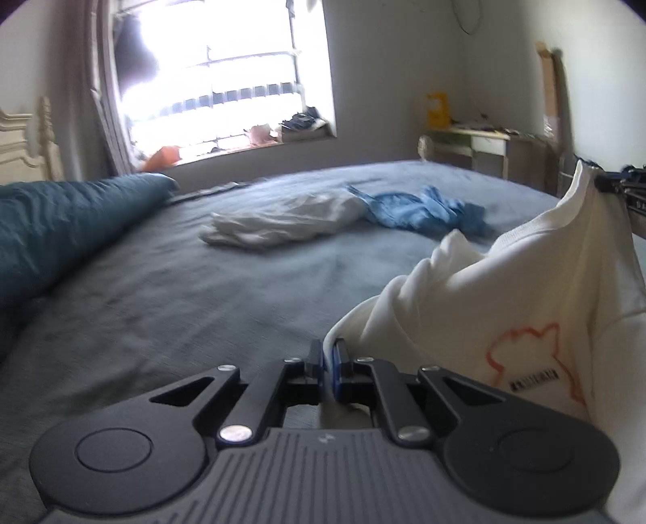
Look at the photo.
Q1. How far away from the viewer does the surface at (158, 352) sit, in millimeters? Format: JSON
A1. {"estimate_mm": 337}

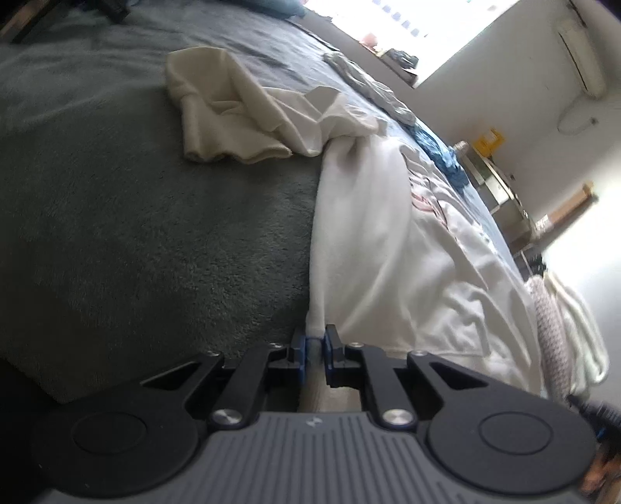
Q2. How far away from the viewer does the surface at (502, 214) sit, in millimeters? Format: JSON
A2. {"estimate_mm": 1796}

